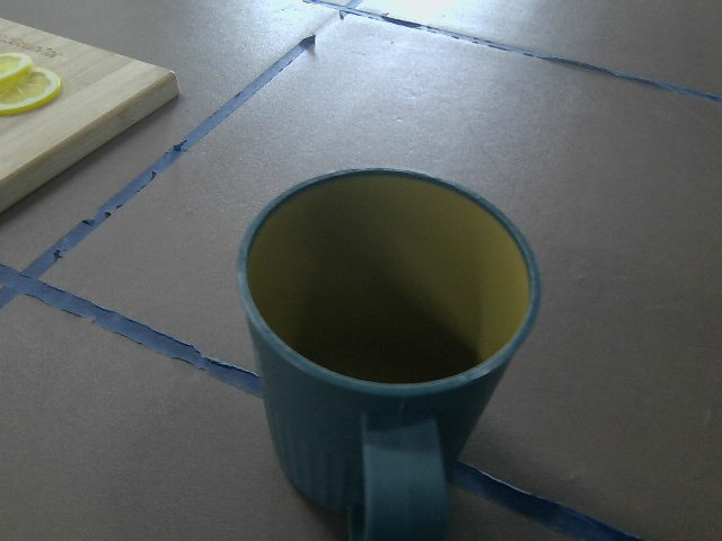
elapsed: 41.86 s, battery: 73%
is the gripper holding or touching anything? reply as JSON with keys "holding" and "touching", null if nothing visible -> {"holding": null, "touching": null}
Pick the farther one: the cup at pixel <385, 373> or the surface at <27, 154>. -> surface at <27, 154>
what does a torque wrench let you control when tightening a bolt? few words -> how much torque is applied
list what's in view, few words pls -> mug, cutting board, lemon slices, blue tape
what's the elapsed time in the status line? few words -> 41.86 s
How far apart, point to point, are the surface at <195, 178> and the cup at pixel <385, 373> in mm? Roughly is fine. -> 174
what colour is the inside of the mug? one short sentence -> The inside of the mug is yellow.
